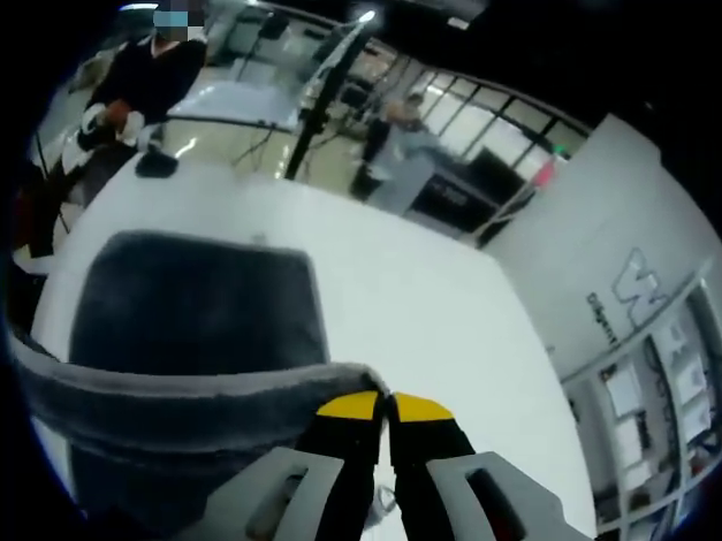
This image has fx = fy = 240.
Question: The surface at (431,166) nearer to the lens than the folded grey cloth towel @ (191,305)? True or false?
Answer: False.

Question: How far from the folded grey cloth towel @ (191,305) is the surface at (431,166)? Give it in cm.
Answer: 197.8 cm.

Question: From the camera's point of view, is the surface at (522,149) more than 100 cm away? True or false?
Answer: True.

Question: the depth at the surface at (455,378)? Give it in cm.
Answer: 35.6 cm.

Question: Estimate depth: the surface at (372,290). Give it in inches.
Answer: 15.8 in.

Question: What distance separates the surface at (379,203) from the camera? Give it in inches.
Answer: 92.3 in.

